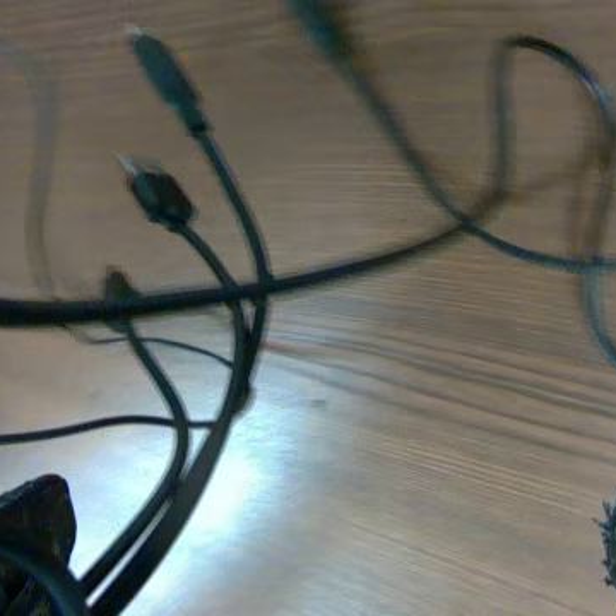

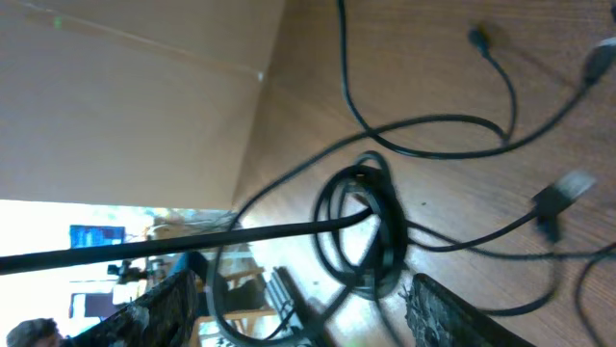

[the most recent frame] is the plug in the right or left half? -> right
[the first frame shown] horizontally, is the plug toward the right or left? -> left
